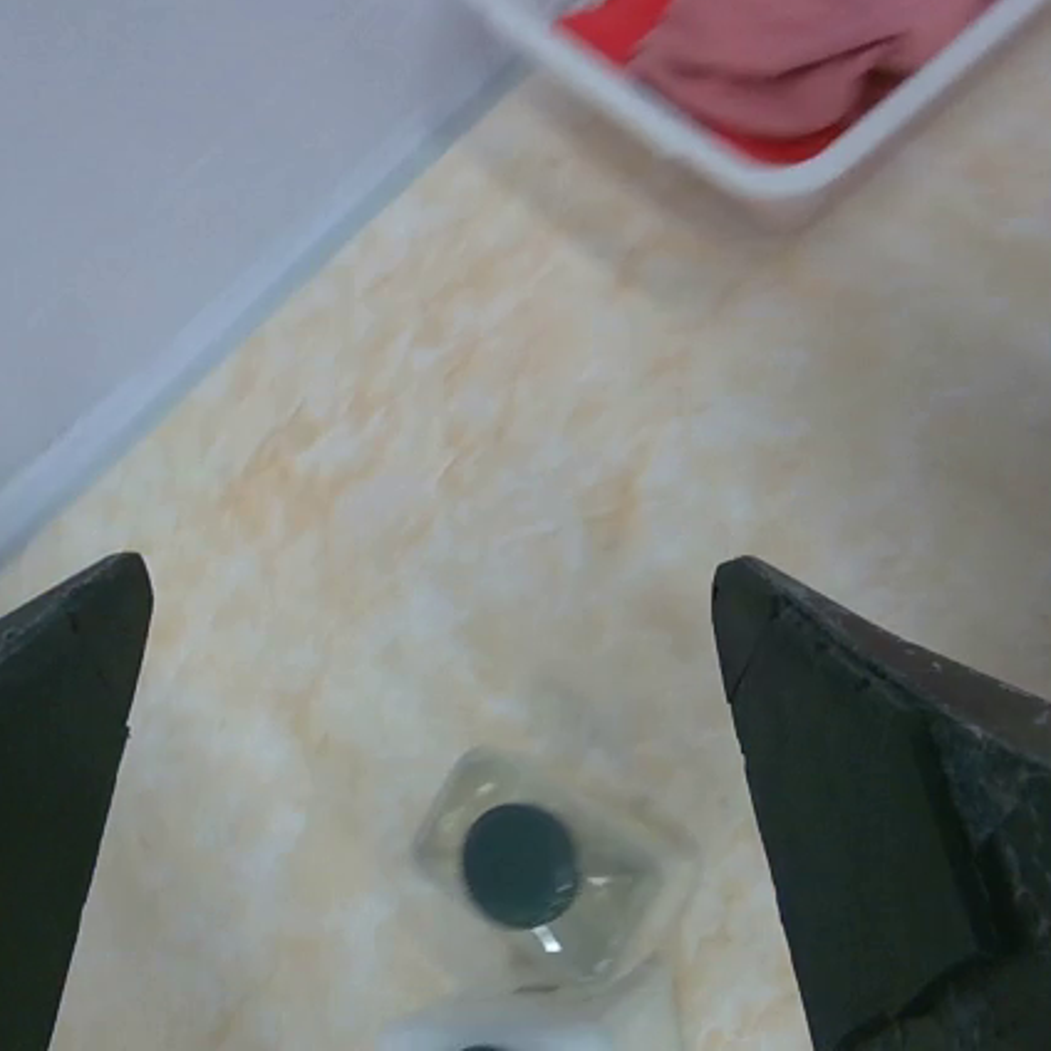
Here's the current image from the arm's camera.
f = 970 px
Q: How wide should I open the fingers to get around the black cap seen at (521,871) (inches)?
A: roughly 1.3 inches
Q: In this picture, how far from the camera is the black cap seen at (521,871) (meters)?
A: roughly 0.281 meters
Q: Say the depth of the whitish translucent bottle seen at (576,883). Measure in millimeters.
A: roughly 278 millimeters
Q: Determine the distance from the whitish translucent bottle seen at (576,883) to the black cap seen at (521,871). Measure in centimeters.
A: roughly 1.6 centimeters
